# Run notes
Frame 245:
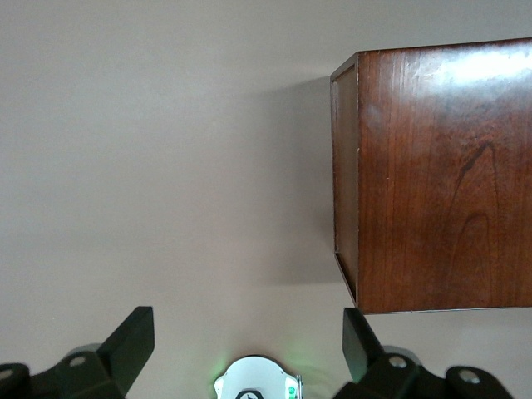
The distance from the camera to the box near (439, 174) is 15.7 in.
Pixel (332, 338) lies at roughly 27.8 in from the camera.
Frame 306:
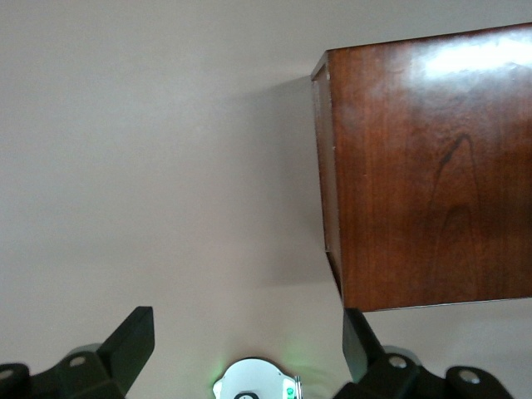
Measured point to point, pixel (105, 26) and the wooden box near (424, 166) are 22.9 in apart.
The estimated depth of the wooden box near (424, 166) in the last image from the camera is 15.6 in.
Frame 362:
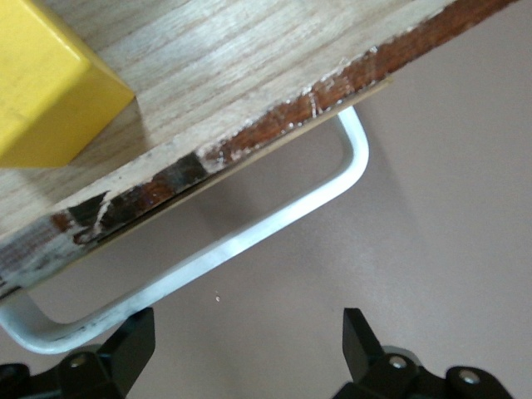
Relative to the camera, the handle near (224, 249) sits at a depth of 5.4 in.
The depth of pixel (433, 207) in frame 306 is 16.0 in.
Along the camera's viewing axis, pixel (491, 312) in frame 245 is 26.7 in out.
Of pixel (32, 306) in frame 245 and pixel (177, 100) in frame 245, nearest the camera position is pixel (177, 100) in frame 245.
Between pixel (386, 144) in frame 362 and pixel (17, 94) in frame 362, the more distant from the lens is pixel (386, 144) in frame 362.
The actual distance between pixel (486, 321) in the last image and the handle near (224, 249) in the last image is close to 12.1 in.
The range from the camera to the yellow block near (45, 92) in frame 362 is 3.9 in.
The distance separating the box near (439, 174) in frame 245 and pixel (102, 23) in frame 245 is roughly 24.0 in.
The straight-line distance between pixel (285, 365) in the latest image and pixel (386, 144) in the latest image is 8.8 in.
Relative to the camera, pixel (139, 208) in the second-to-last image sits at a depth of 25.6 in.
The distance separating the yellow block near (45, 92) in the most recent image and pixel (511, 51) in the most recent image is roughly 14.2 in.
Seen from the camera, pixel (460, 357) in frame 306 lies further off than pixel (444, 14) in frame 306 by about 6.3 in.
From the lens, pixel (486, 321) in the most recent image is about 12.4 in away.
